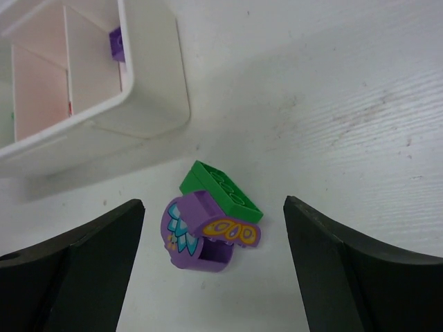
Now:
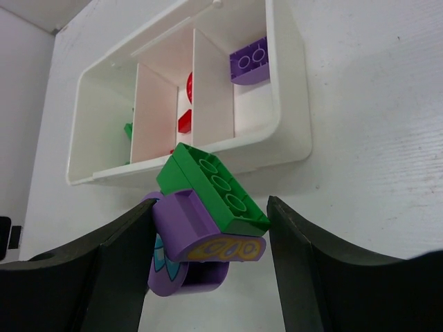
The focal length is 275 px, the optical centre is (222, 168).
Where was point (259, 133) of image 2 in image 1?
[119, 96]
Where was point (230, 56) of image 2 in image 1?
[109, 34]
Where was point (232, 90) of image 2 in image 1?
[118, 67]
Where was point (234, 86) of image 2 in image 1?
[119, 63]
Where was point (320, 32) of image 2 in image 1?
[190, 10]
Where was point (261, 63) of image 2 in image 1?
hidden
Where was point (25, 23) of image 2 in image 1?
out of view
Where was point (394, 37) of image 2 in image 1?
[245, 12]
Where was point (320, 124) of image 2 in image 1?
[195, 92]
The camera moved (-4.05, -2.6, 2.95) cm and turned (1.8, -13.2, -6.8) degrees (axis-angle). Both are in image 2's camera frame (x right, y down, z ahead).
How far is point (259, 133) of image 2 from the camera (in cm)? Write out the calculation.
Same point in image 1: (119, 96)
Lens distortion: small
With the camera's turn undone = (119, 96) rotated by (-1.8, 13.2, 6.8) degrees = (195, 101)
Shift in x = 195 - 259 = -64 px
Pixels from centre = 195 - 222 = -27 px
Depth = (focal length * move right - pixels from centre * move ahead) / shift = (275 * (-4.05) - (-27) * 2.95) / (-64) = (-1113.75 - (-79.65)) / (-64) = -1034.1 / (-64) = 16.2 cm
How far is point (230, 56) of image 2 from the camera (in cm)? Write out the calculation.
Same point in image 1: (109, 34)
Lens distortion: small
With the camera's turn undone = (109, 34) rotated by (-1.8, 13.2, 6.8) degrees = (193, 44)
Shift in x = 193 - 230 = -37 px
Pixels from centre = 193 - 222 = -29 px
Depth = (focal length * move right - pixels from centre * move ahead) / shift = (275 * (-4.05) - (-29) * 2.95) / (-37) = (-1113.75 - (-85.55)) / (-37) = -1028.2 / (-37) = 27.8 cm
